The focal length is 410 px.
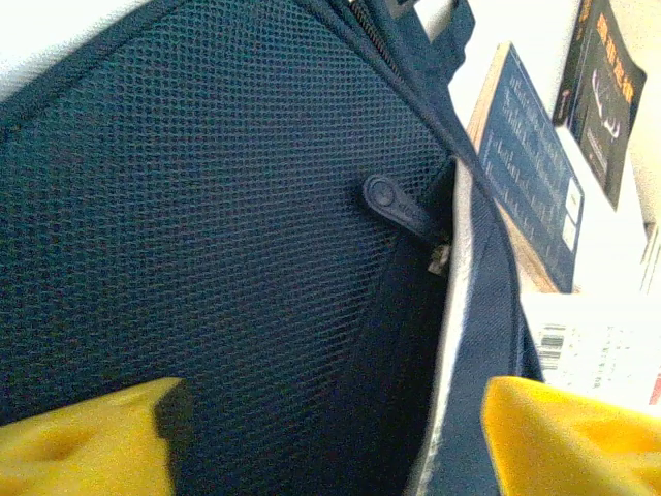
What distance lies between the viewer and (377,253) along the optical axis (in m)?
0.121

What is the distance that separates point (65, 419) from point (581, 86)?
46.5cm

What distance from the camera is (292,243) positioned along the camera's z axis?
0.370 feet

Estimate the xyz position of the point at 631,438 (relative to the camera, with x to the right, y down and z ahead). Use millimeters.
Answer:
(51, 32, 68)

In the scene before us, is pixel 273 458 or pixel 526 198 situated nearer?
pixel 273 458

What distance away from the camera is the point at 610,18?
44.7 cm

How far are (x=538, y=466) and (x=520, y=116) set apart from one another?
0.291 m

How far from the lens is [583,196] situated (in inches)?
15.44

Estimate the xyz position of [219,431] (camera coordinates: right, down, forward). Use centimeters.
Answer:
(-2.7, 4.4, 9.7)

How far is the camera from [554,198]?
13.48 inches

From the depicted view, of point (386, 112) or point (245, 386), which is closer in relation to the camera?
point (245, 386)

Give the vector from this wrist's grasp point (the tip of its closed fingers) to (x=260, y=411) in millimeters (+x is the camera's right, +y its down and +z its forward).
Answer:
(-20, 7, 10)

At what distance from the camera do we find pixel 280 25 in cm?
11.3

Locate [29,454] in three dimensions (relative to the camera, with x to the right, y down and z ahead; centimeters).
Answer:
(-4.8, 3.3, 6.4)

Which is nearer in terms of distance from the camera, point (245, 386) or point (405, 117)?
point (245, 386)

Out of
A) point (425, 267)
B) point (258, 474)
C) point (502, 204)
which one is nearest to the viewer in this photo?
point (258, 474)

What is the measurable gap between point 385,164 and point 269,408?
7.8 cm

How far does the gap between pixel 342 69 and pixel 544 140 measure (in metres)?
0.279

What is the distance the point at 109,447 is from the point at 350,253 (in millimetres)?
75

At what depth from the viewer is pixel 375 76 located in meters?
0.126

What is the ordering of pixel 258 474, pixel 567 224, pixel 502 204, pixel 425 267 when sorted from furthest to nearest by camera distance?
pixel 567 224, pixel 502 204, pixel 425 267, pixel 258 474

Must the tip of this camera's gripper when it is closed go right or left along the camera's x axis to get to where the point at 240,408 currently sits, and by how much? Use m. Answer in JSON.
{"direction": "left", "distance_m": 0.024}

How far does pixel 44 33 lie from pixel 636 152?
0.732 metres

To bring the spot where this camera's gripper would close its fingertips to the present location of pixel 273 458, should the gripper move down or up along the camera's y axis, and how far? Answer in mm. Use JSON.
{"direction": "down", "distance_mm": 20}

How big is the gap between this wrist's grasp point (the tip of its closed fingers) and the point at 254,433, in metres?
0.026

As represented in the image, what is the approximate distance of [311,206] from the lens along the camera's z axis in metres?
0.116

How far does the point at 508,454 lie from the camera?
0.082 m
